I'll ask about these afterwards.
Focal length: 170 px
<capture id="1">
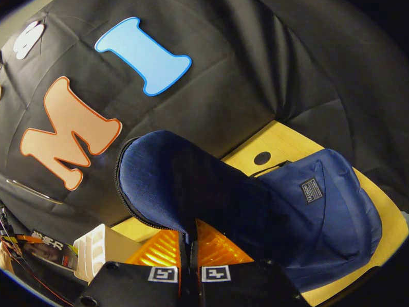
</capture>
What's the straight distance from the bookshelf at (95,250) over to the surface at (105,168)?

12.7 inches

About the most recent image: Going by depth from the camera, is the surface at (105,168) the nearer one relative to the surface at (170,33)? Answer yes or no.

no

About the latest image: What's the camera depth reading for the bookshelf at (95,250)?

13.8 inches

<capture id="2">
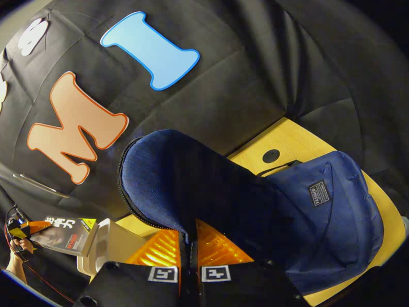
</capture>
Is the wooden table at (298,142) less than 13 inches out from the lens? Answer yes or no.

no

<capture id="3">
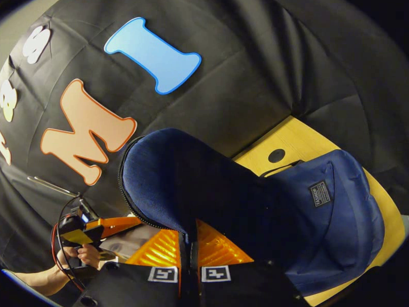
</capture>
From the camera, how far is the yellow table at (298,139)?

16.3 inches

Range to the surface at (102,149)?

19.0 inches

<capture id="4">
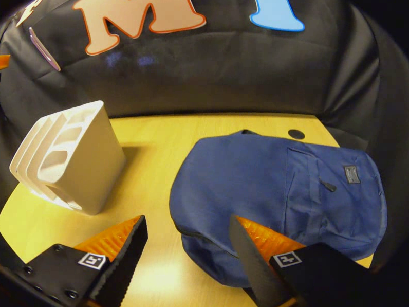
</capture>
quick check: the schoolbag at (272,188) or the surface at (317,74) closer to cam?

the schoolbag at (272,188)

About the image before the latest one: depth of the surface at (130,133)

18.3 inches

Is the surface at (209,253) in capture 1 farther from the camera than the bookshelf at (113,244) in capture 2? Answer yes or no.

no

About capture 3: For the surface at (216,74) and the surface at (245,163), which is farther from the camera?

the surface at (245,163)

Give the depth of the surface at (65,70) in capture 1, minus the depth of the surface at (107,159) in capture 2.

-7.3 inches

